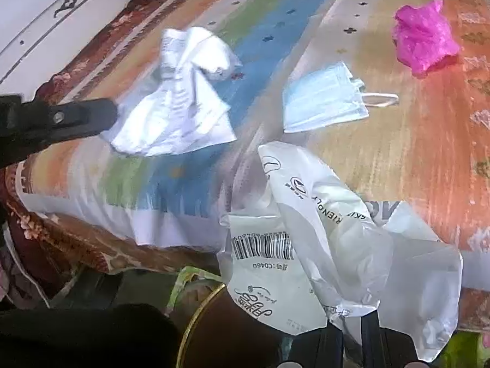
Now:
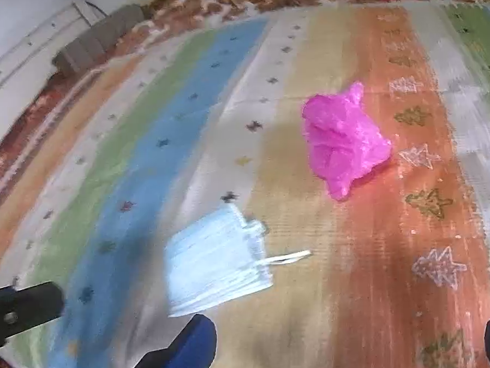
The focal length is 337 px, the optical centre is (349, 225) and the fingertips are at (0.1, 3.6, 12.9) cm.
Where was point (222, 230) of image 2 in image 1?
[335, 76]
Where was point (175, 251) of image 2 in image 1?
[292, 91]
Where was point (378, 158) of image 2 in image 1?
[451, 49]
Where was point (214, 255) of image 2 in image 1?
[327, 92]
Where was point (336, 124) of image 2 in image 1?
[422, 21]
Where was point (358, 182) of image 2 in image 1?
[433, 67]
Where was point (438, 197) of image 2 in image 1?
out of view
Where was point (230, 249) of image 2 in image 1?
[341, 88]
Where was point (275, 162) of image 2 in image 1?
[367, 54]
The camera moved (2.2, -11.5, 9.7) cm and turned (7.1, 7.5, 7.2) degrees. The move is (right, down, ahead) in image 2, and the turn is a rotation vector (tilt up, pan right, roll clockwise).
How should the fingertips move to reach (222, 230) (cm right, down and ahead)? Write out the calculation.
Same point in image 1: (335, 76)
Lens distortion: too large to triangulate
Depth by eye ≈ 25.1 cm
Right of the camera ≈ -10.0 cm
Down from the camera ≈ 0.4 cm
From the fingertips = (right, down, depth) - fingertips = (-10.0, 0.4, 25.1) - (0.1, 3.6, 12.9) = (-10.1, -3.2, 12.2) cm
Between the fingers? no
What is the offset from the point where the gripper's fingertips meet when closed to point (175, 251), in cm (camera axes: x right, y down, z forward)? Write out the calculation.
Same point in image 1: (292, 91)
Lens distortion: too large to triangulate
Depth by eye ≈ 25.3 cm
Right of the camera ≈ -14.6 cm
Down from the camera ≈ 2.2 cm
From the fingertips = (right, down, depth) - fingertips = (-14.6, 2.2, 25.3) - (0.1, 3.6, 12.9) = (-14.7, -1.4, 12.4) cm
Between the fingers? no
